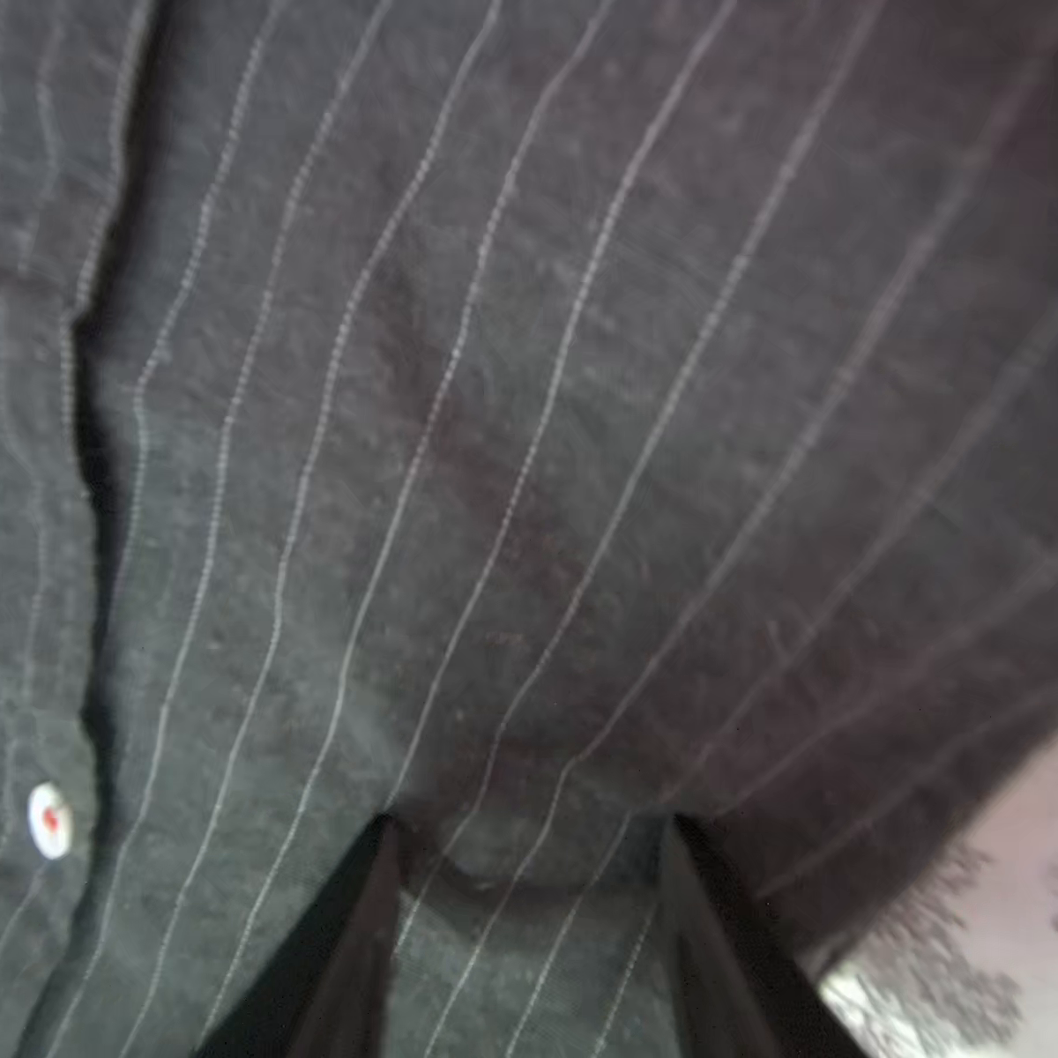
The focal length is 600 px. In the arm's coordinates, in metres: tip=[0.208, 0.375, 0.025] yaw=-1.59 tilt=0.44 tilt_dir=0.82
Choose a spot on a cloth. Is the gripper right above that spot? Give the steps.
Cloth: at (531, 424)
Spot straight below the gripper: (539, 824)
Offset right in the image ~ 0.002 m
Offset up in the image ~ 0.064 m
Image right, in the arm's axes = (cos(yaw), sin(yaw)) = (cos(-1.59), sin(-1.59)) = (-0.019, -1.000)
Image up, in the arm's axes = (-sin(yaw), cos(yaw)) = (1.000, -0.019)
Move = offset right * image right + offset up * image up = 0.002 * (-0.019, -1.000) + 0.064 * (1.000, -0.019) = (0.064, -0.003) m
Target = tip + move = (0.208, 0.375) + (0.064, -0.003) = (0.272, 0.372) m
Length of the move = sqrt(0.064**2 + (-0.003)**2) = 0.064 m
Lined up (within 0.02 m)? 0.064 >= 0.02, so no
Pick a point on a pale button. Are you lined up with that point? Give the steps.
Pale button: at (48, 809)
Spot straight below the gripper: (539, 824)
Offset right in the image ~ -0.102 m
Offset up in the image ~ -0.011 m (measured parallel to the ground, though from here the point appears above the landing spot)
Image right, in the arm's axes = (cos(yaw), sin(yaw)) = (cos(-1.59), sin(-1.59)) = (-0.019, -1.000)
Image up, in the arm's axes = (-sin(yaw), cos(yaw)) = (1.000, -0.019)
Move = offset right * image right + offset up * image up = -0.102 * (-0.019, -1.000) + (-0.011) * (1.000, -0.019) = (-0.009, 0.102) m
Target = tip + move = (0.208, 0.375) + (-0.009, 0.102) = (0.199, 0.477) m
Length of the move = sqrt((-0.009)**2 + 0.102**2) = 0.102 m
Lined up (within 0.02 m)? 0.102 >= 0.02, so no
